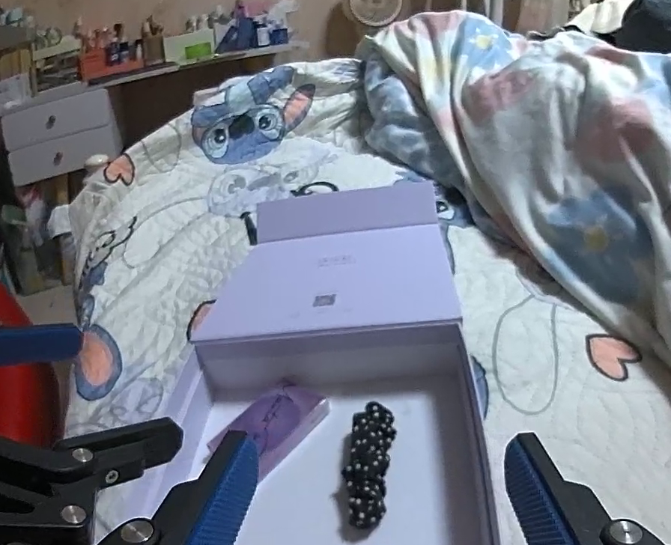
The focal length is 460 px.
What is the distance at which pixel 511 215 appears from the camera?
49.4 centimetres

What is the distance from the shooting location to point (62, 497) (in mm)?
101

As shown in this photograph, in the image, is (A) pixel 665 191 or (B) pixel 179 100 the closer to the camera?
(A) pixel 665 191

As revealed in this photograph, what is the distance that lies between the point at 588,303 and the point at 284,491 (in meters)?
0.32

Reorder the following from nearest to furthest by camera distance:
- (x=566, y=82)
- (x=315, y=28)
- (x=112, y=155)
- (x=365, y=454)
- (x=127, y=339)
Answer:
(x=365, y=454)
(x=127, y=339)
(x=566, y=82)
(x=112, y=155)
(x=315, y=28)

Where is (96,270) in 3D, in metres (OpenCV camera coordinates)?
(-0.309, -0.008, 0.540)

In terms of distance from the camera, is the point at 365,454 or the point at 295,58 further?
the point at 295,58

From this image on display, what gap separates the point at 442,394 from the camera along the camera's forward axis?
1.136 ft

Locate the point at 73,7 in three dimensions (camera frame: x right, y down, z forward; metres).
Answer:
(-1.081, -1.089, 1.420)

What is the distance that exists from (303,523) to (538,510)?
9.14 inches

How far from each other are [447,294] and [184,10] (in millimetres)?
1792

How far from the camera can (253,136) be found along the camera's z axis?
81.9 centimetres

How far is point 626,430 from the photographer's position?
281 millimetres

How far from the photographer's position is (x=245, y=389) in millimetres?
388

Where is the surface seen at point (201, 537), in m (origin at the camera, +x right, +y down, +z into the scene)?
(-0.027, 0.050, 0.076)

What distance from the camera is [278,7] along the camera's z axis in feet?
5.40

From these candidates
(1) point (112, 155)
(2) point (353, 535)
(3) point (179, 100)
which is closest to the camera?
(2) point (353, 535)

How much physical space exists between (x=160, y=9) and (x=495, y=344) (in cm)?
185.5

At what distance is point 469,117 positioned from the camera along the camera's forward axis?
0.63 meters

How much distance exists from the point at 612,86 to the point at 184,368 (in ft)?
1.72

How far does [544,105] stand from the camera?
0.50m

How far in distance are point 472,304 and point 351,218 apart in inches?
7.55

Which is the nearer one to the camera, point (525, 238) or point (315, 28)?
point (525, 238)
